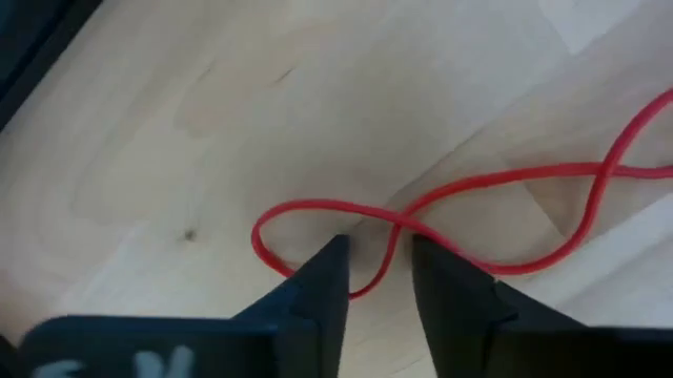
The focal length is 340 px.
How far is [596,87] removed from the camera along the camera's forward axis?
3.15 inches

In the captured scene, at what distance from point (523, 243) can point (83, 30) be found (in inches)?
5.18

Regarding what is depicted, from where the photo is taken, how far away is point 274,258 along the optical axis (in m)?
0.10

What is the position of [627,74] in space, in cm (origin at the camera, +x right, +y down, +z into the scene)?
(6.7, -2.8, 7.9)

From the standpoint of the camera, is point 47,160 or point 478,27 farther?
point 47,160

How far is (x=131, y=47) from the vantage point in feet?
0.29

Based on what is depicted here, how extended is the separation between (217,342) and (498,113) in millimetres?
80

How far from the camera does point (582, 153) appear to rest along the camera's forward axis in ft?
0.28

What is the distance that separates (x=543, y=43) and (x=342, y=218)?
2.58 inches

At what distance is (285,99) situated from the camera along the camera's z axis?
0.292ft

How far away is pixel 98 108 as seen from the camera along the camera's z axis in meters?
0.10

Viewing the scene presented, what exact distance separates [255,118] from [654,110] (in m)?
0.10

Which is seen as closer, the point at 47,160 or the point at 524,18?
the point at 524,18

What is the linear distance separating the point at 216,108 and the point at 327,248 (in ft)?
0.16

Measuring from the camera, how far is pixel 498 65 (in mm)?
81

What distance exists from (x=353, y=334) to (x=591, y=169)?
0.08m

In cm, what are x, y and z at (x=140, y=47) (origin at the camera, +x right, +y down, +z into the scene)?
(-5.3, -3.9, 9.0)

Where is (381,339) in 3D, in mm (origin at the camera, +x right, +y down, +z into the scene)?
(13, 45, 105)

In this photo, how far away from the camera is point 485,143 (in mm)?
86

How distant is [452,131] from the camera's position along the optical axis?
0.284 ft
